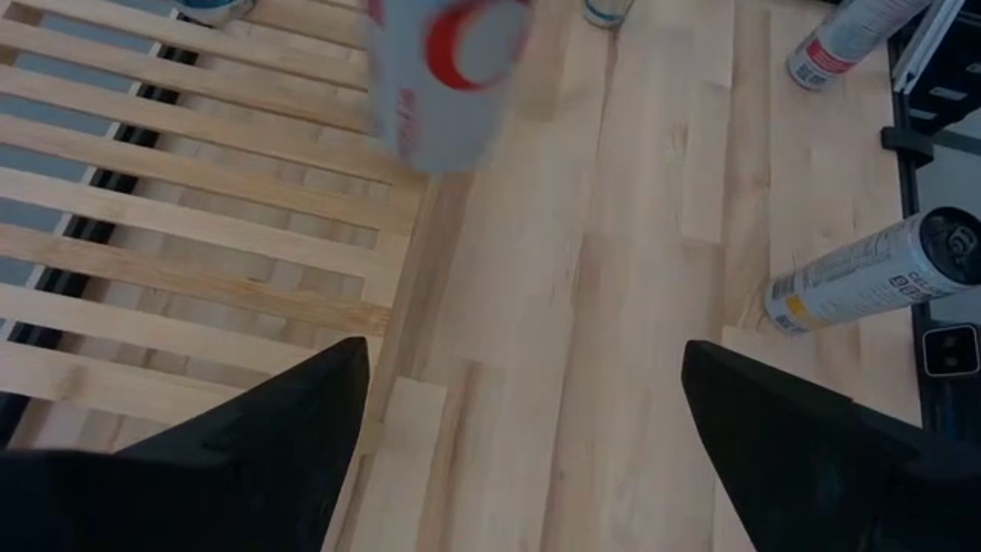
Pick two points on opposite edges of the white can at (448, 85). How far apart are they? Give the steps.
Actual size ≈ 5.3 cm
Opposite edges: (370, 85), (505, 85)
Size in pixels = 505 − 370 = 135 px
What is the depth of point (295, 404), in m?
0.072
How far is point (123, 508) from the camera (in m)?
0.042
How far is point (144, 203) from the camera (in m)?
0.240
